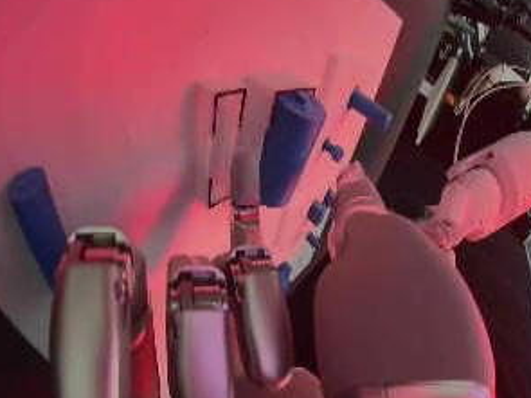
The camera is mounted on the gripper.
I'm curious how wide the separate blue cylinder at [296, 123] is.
26 millimeters

